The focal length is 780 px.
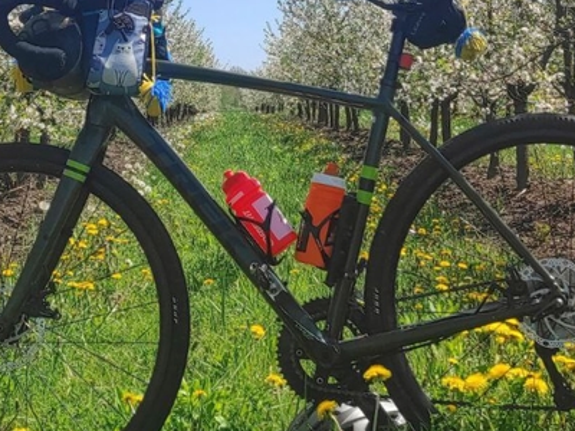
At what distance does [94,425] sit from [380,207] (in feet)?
14.9

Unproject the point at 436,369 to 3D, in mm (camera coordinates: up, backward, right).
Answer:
(-602, -3072, 580)

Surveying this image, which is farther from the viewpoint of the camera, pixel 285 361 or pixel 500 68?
pixel 500 68

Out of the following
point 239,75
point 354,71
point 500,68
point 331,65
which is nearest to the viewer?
point 239,75

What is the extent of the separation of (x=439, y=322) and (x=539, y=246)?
0.47m

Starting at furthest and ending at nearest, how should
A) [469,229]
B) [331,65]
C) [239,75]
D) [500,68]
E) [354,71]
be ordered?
[331,65] → [354,71] → [500,68] → [469,229] → [239,75]

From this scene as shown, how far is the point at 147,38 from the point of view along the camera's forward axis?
2.44m

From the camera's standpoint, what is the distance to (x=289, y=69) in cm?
3030

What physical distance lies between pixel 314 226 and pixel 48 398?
123 centimetres

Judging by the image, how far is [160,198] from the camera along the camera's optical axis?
299 inches

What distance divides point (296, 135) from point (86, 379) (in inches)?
740

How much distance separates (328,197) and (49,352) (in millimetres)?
1117

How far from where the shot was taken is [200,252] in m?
5.54

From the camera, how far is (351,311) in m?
2.58

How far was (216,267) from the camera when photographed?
5031mm

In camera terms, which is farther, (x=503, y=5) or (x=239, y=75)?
(x=503, y=5)

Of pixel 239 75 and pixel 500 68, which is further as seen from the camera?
pixel 500 68

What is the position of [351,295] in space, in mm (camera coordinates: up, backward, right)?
(-259, -2550, 208)

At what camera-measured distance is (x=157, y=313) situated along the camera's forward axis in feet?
8.50

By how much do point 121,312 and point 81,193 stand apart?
4.44 feet

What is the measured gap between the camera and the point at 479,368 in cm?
281

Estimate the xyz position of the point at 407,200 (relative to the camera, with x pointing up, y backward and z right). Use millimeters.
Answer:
(50, -2515, 387)

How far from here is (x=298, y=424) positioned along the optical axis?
8.48 ft
